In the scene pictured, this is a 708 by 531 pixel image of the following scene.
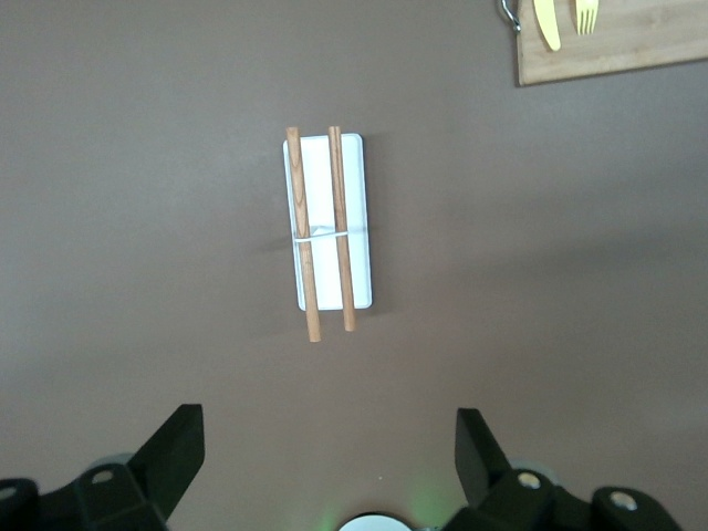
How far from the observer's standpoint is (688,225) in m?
0.576

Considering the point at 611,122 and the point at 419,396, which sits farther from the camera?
the point at 419,396

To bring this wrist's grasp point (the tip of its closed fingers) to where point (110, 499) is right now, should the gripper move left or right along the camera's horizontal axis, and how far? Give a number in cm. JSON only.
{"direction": "left", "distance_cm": 4.5}

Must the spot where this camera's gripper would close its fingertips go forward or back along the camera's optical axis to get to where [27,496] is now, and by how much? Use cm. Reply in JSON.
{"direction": "back", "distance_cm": 6.8}

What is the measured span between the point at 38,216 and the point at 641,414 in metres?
0.932

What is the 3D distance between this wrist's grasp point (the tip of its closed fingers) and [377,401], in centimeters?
50.7

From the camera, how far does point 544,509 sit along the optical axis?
0.313 ft

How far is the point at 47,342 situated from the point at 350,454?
1.633 ft

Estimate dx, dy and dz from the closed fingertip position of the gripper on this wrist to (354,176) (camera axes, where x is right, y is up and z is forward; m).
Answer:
(0.007, 0.185, 0.399)

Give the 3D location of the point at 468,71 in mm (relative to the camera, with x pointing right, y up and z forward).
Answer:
(142, 255, 547)

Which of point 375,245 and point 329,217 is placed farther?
point 375,245

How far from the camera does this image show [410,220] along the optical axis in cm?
59.1

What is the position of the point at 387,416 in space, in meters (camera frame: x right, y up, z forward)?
(0.046, -0.224, 0.656)

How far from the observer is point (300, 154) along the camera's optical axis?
1.504 feet

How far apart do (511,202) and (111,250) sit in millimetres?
570

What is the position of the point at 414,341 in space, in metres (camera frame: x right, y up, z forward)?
(0.083, -0.104, 0.628)

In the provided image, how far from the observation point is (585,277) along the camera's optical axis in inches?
23.53

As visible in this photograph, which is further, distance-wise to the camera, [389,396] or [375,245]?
[389,396]

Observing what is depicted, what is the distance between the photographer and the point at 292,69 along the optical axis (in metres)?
0.555

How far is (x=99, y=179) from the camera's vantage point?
23.46 inches

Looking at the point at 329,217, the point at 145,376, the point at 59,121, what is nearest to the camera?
the point at 329,217

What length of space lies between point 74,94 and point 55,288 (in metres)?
0.279

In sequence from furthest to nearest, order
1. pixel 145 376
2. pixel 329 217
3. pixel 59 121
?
pixel 145 376, pixel 59 121, pixel 329 217

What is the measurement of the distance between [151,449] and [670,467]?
80.0cm

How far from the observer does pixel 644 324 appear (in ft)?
1.995

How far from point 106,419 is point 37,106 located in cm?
47.2

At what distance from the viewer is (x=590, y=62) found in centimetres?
53.1
